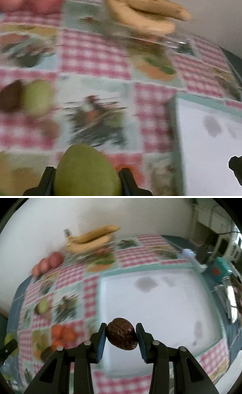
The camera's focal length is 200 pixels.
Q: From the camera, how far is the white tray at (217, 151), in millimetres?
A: approximately 342 millimetres
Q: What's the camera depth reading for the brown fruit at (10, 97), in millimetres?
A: approximately 222 millimetres
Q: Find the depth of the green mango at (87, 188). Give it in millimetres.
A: approximately 83 millimetres
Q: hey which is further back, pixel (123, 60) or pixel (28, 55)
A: pixel (123, 60)
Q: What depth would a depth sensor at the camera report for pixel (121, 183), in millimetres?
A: approximately 97 millimetres
